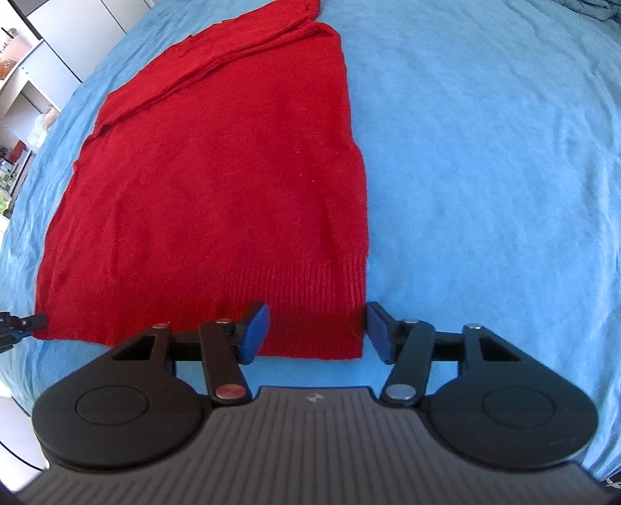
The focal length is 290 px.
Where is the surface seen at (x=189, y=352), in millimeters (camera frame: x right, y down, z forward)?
(-41, 34, 83)

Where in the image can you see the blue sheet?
(484, 175)

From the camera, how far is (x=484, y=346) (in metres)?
0.078

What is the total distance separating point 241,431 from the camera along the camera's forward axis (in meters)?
0.047

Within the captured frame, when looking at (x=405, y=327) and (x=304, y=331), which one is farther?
(x=304, y=331)

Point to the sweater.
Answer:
[217, 175]

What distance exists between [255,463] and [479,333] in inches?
3.05

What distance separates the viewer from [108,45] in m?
0.869

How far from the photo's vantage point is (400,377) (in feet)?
0.210

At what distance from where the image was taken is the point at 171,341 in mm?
81

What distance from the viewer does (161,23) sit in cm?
63.4

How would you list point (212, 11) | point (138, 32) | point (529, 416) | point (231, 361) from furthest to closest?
1. point (138, 32)
2. point (212, 11)
3. point (231, 361)
4. point (529, 416)

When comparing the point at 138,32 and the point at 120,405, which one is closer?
the point at 120,405

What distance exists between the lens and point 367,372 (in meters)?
0.133

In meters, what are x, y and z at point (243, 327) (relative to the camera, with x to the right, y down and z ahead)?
(-0.026, 0.028, 0.097)

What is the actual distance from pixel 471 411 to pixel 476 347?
30mm

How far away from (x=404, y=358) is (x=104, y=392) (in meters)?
0.078

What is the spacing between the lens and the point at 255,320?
0.351 feet
